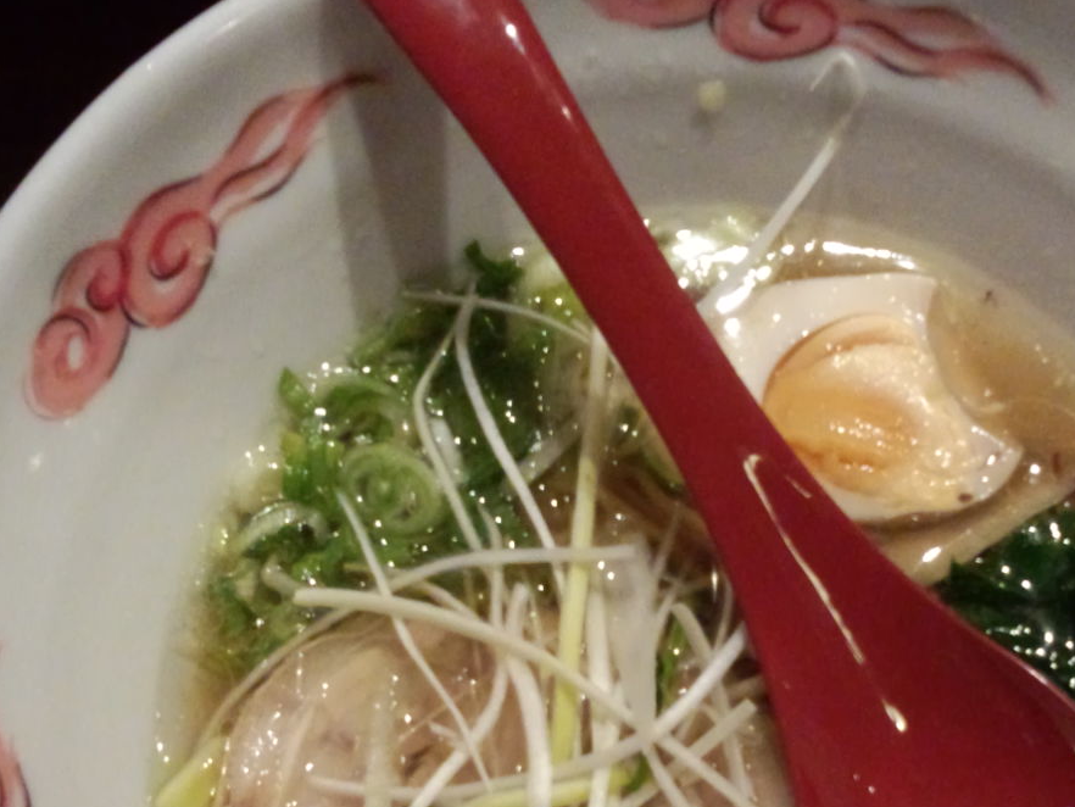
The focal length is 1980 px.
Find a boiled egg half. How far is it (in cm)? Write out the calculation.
Location: (865, 393)
Endpoints: (756, 288), (973, 502)
Apparent size = sqrt((973 - 756)**2 + (502 - 288)**2) = 305 px
Actual size ~ 4.5 cm
Depth = focal length * actual size / apparent size = 1980 * 4.5 / 305 = 29.2 cm
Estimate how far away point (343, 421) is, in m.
0.285
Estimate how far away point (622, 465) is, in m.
0.292
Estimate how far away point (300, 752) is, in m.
0.279
